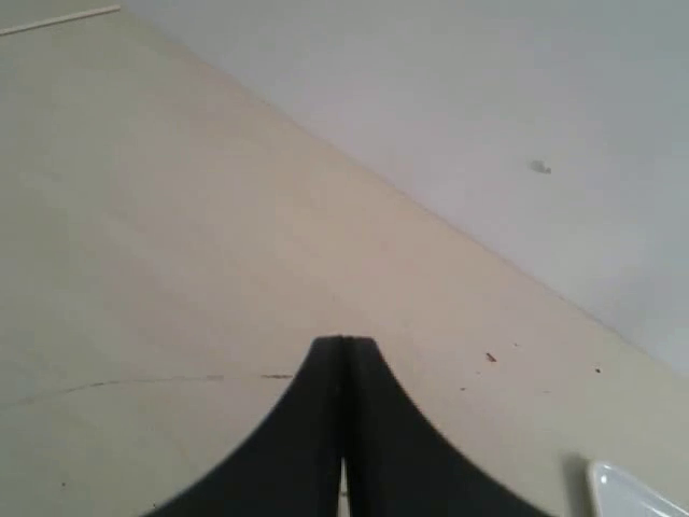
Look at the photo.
Operator: Please tell me the depth of the point at (x=233, y=365) as seen from the camera. Reply in plain English.
Robot: The point at (x=233, y=365) sits about 33.9 centimetres away.
Operator: Which is at a greater distance from the camera, the point at (x=143, y=211) or the point at (x=525, y=321)? Reply in plain English.
Robot: The point at (x=525, y=321) is the more distant one.
Operator: Distance to the point at (x=593, y=371) exceeds distance to the point at (x=134, y=477) by how much? Reply in plain English.
Robot: It's 31.6 centimetres deeper.
Operator: How much distance lies between the point at (x=139, y=323) and the point at (x=143, y=211), point to point? Reply in plain English.
Robot: It's about 10.4 centimetres.
Operator: What's the camera's distance to the point at (x=139, y=323)? Reply in plain English.
Robot: It's about 32.6 centimetres away.
Operator: I'd like the distance from the camera to the point at (x=665, y=400). Reply in plain English.
Robot: Roughly 61.3 centimetres from the viewpoint.
